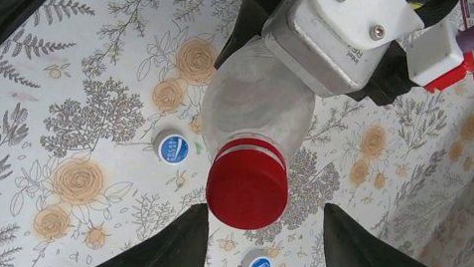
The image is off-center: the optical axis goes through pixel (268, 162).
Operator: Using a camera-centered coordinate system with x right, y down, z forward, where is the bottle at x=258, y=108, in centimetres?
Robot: (-0.4, -2.5, 17.7)
